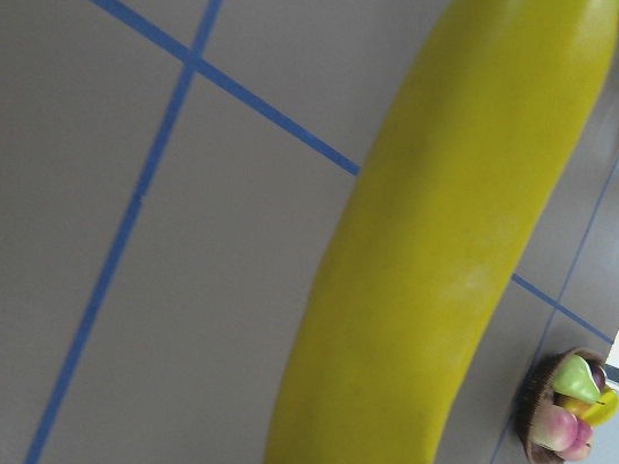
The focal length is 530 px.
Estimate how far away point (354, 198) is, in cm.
11.8
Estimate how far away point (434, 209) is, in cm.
10.6
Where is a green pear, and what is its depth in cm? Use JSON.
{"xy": [574, 379], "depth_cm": 82.7}
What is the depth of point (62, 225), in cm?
34.2
